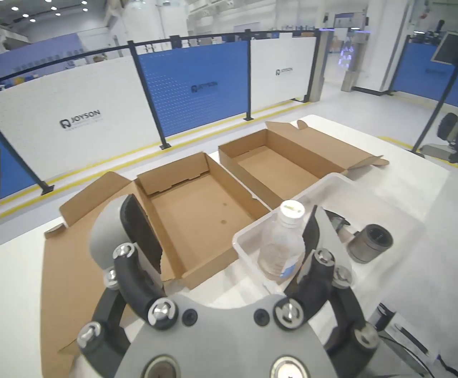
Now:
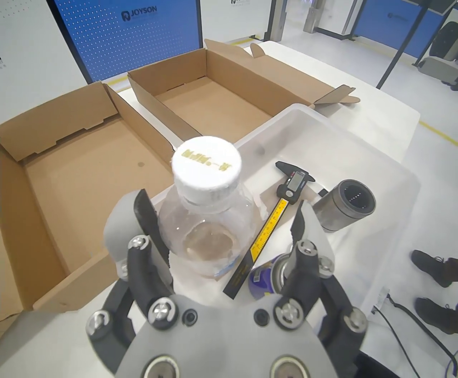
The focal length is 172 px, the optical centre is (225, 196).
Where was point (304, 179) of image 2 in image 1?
[341, 222]
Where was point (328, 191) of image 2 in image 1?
[359, 232]
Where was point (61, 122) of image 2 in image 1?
[177, 174]
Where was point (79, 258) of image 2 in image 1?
[190, 259]
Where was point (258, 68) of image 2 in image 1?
[304, 141]
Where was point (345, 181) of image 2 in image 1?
[370, 225]
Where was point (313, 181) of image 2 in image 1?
[349, 224]
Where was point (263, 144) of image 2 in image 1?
[310, 197]
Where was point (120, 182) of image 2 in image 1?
[212, 214]
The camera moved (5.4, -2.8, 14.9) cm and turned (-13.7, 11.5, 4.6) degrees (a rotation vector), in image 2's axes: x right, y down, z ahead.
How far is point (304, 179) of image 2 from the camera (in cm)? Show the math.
In image 1: (341, 222)
Lens distortion: small
Without the rotation = (341, 222) rotated by (13.7, -11.5, -4.6) degrees = (296, 173)
Shift in x = 296 - 304 = -8 px, too small to triangulate
Estimated depth ≈ 28.4 cm
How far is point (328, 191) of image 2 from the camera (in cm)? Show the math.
In image 1: (359, 232)
Lens distortion: too large to triangulate
Estimated depth ≈ 29.5 cm
